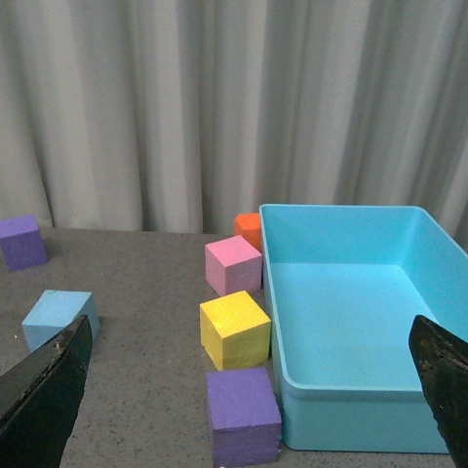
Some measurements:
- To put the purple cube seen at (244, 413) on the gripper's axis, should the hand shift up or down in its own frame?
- down
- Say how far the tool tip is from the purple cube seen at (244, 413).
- 25.5 centimeters
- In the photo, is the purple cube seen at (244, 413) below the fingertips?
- yes
